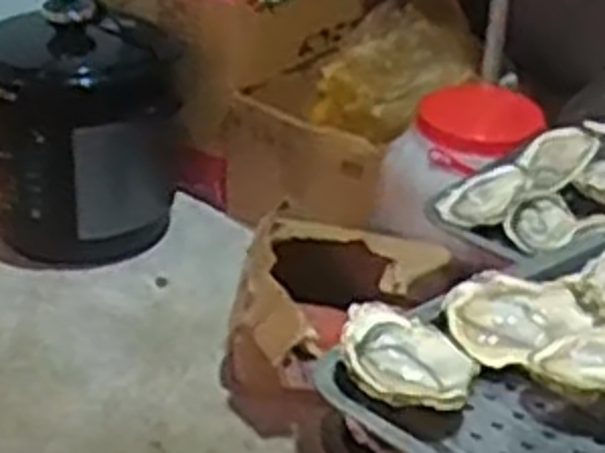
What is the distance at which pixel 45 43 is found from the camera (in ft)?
4.98

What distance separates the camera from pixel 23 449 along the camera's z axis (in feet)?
4.15

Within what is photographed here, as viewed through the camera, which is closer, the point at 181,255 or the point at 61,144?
the point at 61,144

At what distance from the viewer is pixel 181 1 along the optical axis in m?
1.61

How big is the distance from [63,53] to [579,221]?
73.2 cm

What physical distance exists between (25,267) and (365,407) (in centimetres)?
115.3

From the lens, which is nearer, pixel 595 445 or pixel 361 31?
pixel 595 445

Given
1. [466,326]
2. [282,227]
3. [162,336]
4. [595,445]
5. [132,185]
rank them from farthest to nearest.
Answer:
[132,185]
[162,336]
[282,227]
[466,326]
[595,445]

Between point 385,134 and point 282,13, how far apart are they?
0.24 m

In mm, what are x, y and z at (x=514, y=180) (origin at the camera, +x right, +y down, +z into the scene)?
(217, -47, 1206)

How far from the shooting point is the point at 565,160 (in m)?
1.30

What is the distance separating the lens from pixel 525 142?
1.35m

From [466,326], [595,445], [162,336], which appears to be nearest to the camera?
[595,445]

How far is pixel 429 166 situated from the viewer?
1.35 m

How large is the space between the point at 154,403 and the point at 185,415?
4.3 cm

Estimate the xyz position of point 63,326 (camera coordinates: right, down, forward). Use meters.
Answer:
(-0.304, 0.128, 1.477)

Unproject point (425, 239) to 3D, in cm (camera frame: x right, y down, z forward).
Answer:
(14.6, 1.5, 139.4)

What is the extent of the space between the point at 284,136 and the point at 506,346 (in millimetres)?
957

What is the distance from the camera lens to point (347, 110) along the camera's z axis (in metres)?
1.53

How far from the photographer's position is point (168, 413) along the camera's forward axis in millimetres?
1331

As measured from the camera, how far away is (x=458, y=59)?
5.256ft

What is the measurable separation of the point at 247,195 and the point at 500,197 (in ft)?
1.93

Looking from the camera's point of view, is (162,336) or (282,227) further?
(162,336)
